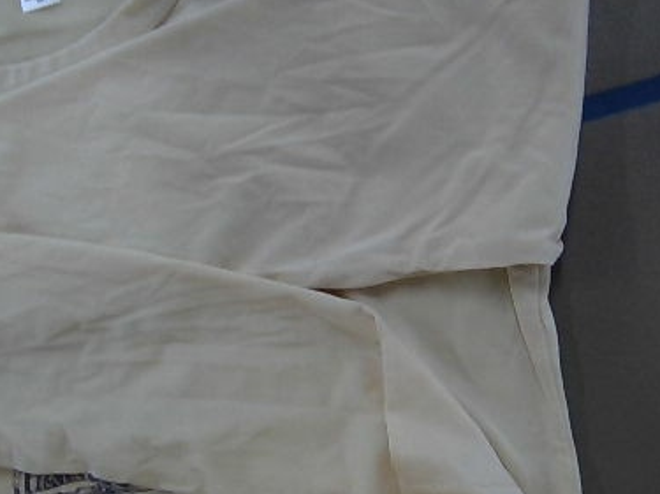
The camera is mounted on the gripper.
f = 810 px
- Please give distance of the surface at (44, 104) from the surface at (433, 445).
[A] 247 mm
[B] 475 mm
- A
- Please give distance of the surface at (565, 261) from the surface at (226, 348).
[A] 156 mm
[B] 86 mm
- A
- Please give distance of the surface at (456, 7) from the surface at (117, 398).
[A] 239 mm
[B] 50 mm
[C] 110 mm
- A
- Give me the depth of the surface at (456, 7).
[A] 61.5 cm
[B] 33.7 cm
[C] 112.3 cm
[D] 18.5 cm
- B
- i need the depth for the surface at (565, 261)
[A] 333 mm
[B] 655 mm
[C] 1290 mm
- A
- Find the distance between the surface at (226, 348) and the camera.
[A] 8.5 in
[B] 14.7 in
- B
